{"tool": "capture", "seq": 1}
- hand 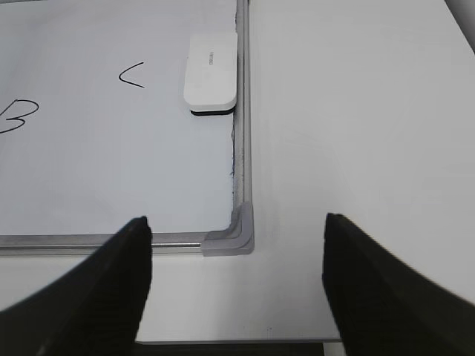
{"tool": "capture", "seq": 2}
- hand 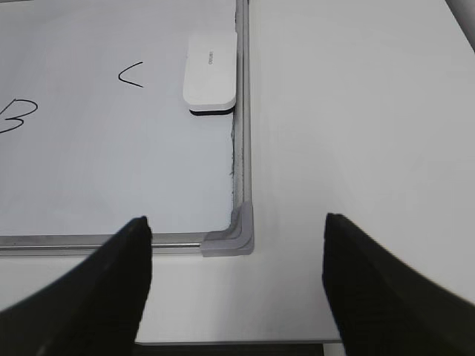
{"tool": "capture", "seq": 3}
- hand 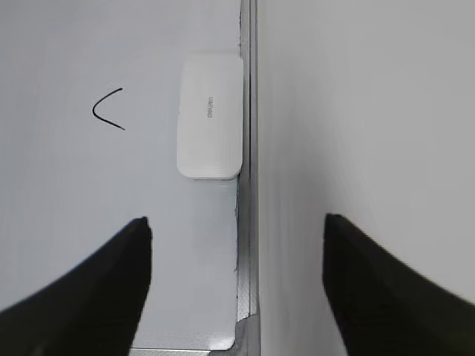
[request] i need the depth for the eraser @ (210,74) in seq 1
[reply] roughly 16.6 inches
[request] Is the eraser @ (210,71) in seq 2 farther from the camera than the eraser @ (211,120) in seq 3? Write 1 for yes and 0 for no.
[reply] 1
